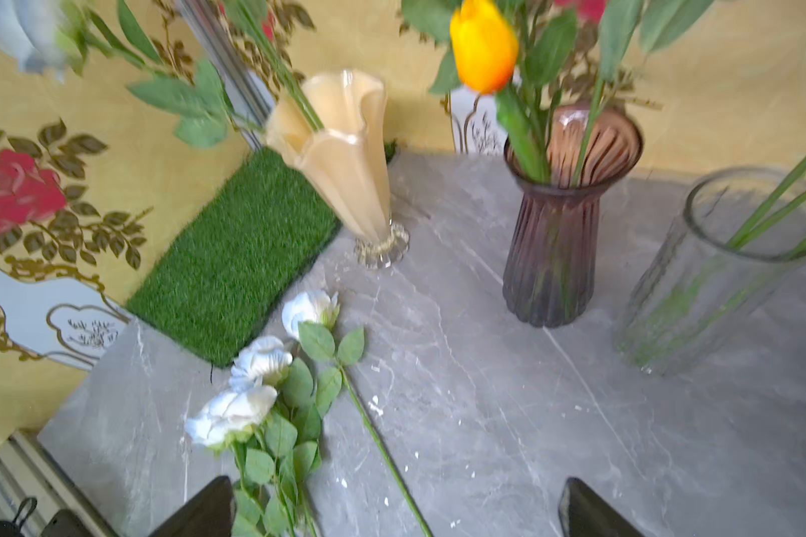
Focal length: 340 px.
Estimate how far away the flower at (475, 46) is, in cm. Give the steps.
Physical size ≈ 3.3 cm
Edges: (453, 52), (516, 38)
Size in pixels = √((516 − 453)² + (52 − 38)²) = 65 px
Distance = focal length × physical size / size in pixels = 340 × 3.3 / 65 = 17.3 cm
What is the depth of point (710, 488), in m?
0.306
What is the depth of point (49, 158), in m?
0.516
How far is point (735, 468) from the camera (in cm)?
30.8
